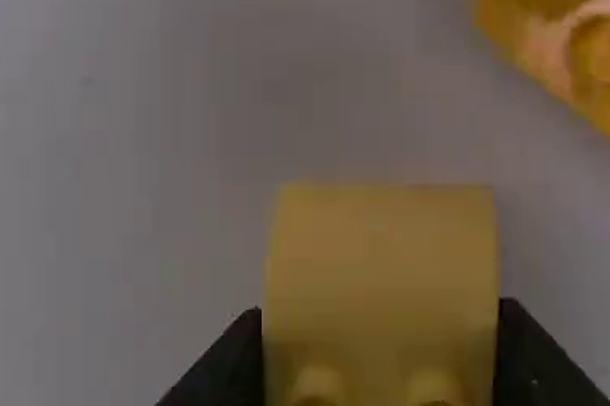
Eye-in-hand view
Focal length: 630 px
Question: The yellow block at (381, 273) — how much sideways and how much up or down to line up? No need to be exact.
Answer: left: 0 cm, up: 2 cm

